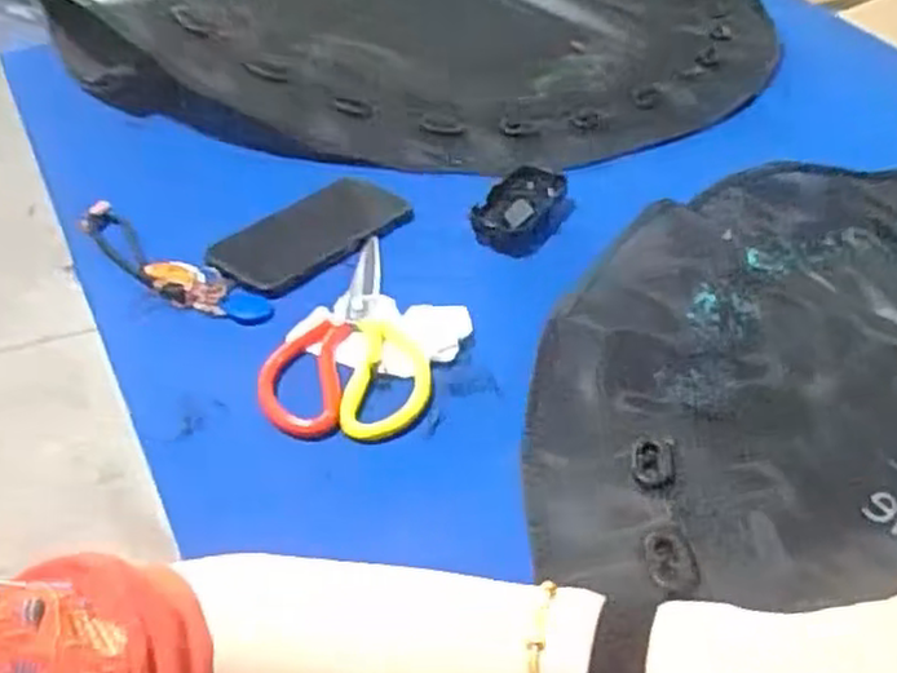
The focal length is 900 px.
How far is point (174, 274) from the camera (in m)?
0.683
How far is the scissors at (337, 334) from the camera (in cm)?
64.6
